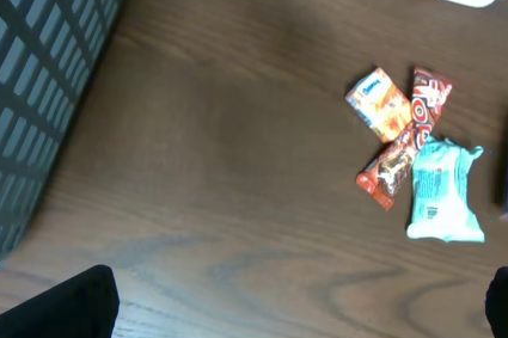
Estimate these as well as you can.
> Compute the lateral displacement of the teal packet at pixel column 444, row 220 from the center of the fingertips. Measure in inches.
6.3 in to the right
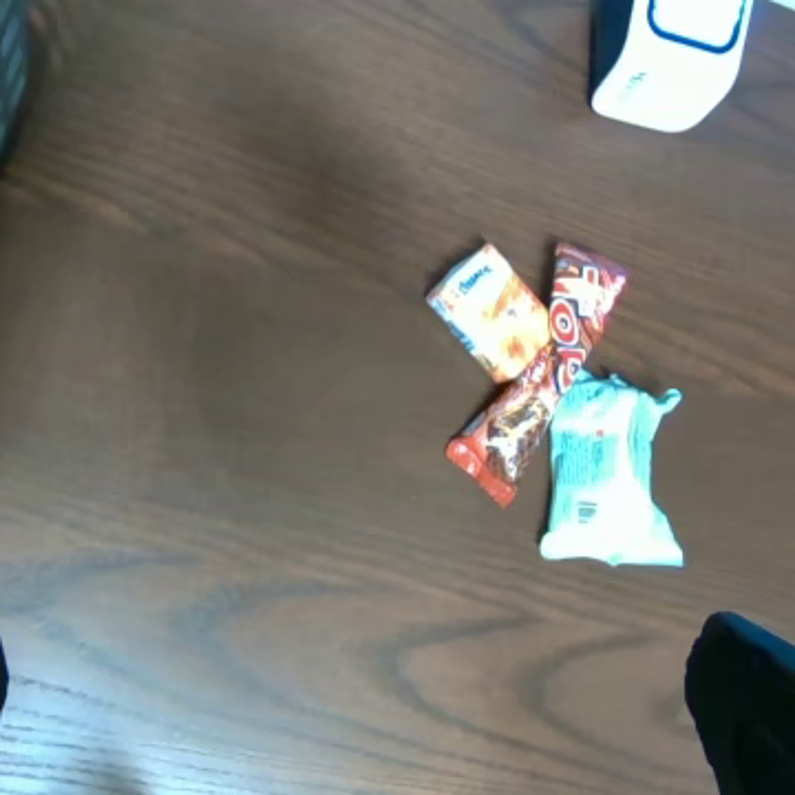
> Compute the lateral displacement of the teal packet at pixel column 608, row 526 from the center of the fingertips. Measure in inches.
6.6 in to the right
